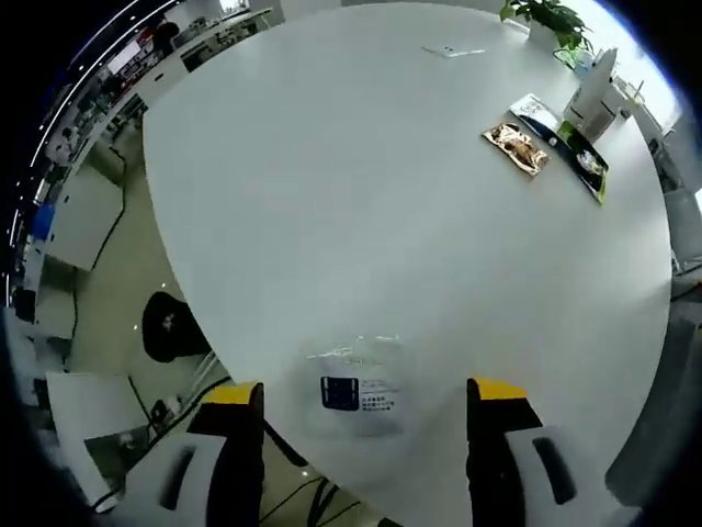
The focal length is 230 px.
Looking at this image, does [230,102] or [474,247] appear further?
[230,102]

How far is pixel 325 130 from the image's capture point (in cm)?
16.8

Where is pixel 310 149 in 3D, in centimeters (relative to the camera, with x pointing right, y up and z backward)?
(-4.0, 10.3, -16.3)

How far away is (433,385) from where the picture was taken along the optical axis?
4.71 inches

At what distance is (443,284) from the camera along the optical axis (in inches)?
5.24

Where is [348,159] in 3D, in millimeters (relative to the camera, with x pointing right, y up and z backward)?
(-10, 89, -158)

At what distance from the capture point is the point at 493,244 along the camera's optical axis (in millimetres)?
137

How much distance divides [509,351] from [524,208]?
0.357 feet

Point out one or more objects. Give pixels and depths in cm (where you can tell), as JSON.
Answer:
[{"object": "potted plant", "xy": [548, 17]}, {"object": "white round table", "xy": [362, 220], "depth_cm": 14.6}, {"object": "green packet", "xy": [581, 156]}, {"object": "blue label", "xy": [357, 392], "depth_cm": 12.1}, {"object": "small brown-gold sachet", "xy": [517, 147], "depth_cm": 15.6}, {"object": "paper slip", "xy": [453, 49]}]

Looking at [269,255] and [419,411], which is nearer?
[419,411]

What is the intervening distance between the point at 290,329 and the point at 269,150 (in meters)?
0.149

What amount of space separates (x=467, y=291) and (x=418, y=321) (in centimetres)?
3.6

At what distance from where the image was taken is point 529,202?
143 millimetres

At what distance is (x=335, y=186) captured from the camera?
0.153m

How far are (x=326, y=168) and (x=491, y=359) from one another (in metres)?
0.173

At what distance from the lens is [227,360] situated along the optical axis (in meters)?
0.129

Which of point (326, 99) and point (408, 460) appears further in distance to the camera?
point (326, 99)

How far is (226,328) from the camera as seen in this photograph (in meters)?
0.134
